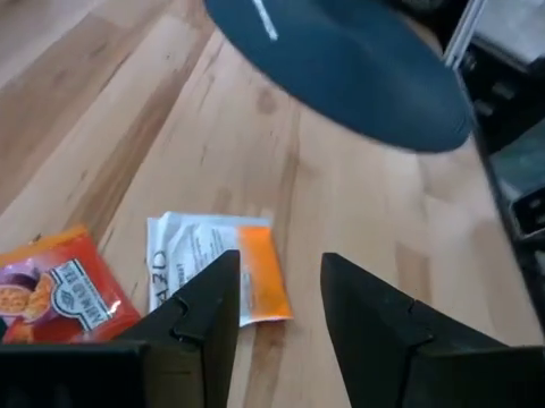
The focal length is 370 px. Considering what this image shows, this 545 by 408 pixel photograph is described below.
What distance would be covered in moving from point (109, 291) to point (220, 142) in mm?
134

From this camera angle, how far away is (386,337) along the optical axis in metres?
0.069

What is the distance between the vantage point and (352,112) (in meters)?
0.364

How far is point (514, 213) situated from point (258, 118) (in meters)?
0.268

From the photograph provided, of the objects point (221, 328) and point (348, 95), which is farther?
point (348, 95)

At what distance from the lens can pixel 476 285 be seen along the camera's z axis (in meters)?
0.303

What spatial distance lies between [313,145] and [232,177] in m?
0.093

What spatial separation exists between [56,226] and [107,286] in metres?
0.041

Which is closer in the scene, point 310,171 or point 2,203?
point 2,203

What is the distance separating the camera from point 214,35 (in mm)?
340

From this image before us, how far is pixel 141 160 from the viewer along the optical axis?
221mm

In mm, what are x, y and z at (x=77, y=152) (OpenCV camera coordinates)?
(-111, -29, 204)

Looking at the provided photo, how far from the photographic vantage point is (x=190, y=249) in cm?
19.7

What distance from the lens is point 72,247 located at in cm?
17.0

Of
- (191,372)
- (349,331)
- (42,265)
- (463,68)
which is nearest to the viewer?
(191,372)

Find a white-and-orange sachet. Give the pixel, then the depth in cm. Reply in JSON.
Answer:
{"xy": [193, 240], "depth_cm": 20.2}

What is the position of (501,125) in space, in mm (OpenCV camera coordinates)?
(455, -157, 752)

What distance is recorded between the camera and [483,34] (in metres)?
0.696
